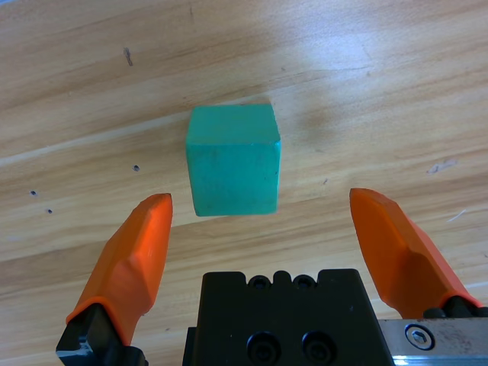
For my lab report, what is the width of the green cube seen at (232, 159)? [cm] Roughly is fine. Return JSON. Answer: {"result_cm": 4}
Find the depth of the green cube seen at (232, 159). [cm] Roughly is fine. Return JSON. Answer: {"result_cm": 13}
